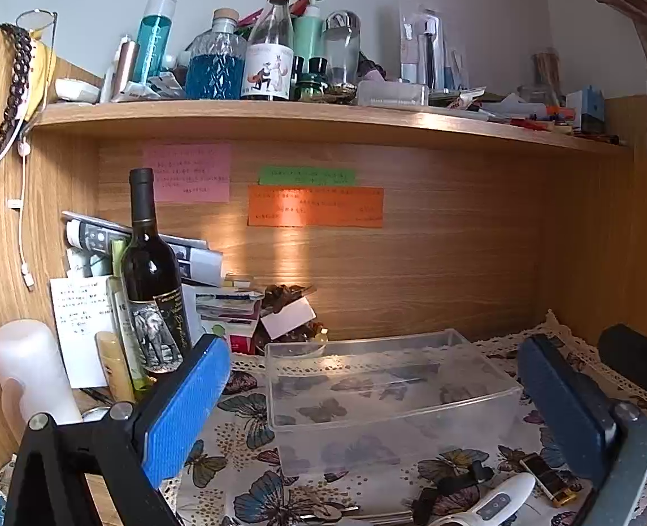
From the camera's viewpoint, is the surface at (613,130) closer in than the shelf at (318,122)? no
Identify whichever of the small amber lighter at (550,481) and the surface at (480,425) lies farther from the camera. the surface at (480,425)
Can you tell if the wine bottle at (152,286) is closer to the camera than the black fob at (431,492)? no
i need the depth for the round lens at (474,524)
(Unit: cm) about 19.3 cm
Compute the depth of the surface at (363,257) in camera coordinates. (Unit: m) about 0.549 m
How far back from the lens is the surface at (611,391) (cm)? about 35.0 cm
